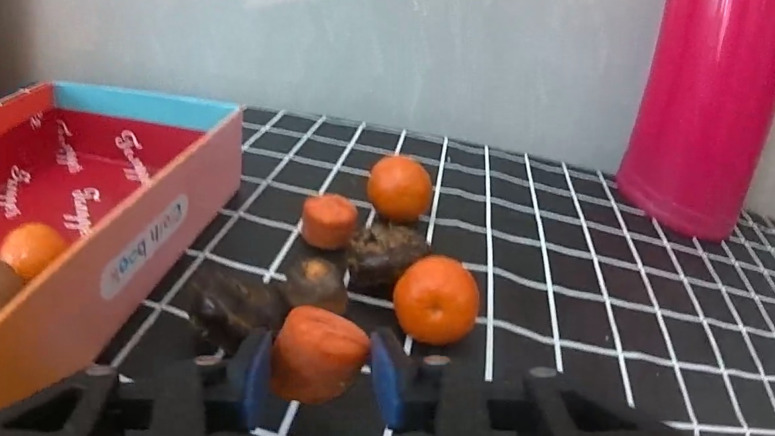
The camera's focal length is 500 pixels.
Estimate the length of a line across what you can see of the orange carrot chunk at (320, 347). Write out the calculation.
Real size ~ 2.8 cm
Edge pixels: (294, 400), (337, 314)
Size in the image = sqrt((337 - 294)**2 + (400 - 314)**2) = 96 px
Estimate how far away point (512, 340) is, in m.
0.23
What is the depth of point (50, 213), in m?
0.28
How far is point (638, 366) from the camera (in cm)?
21.1
